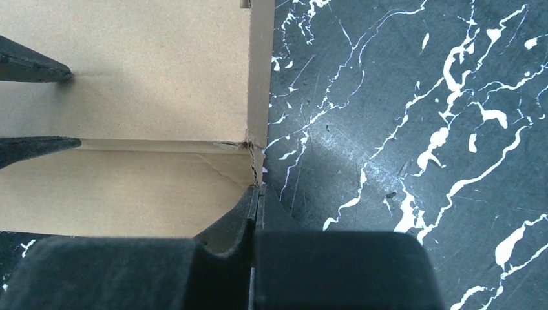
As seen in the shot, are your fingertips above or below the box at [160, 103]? below
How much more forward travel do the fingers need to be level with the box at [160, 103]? about 2 centimeters
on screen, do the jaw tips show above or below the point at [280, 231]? above
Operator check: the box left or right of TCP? left
